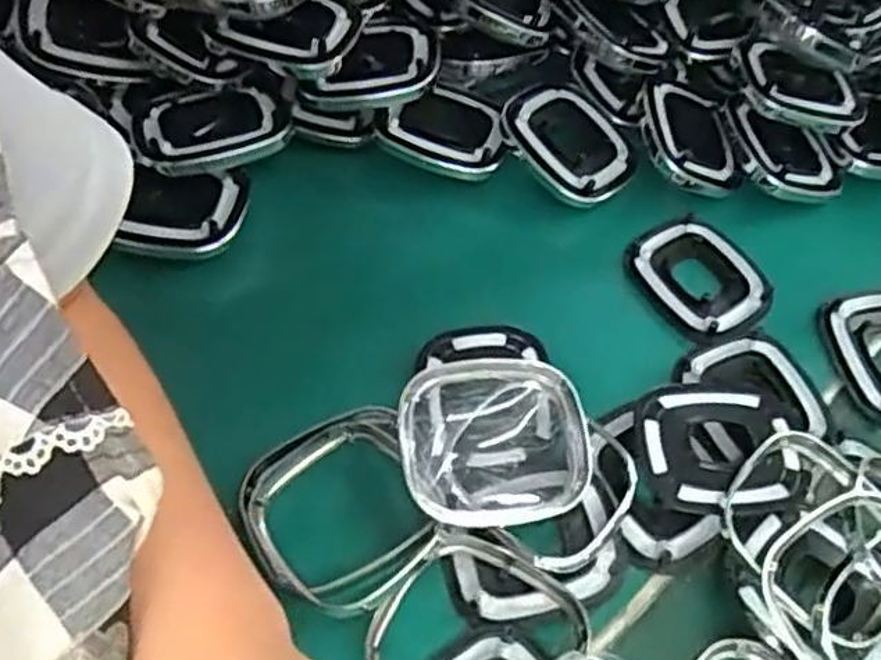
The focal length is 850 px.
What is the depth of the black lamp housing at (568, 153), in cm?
72.3
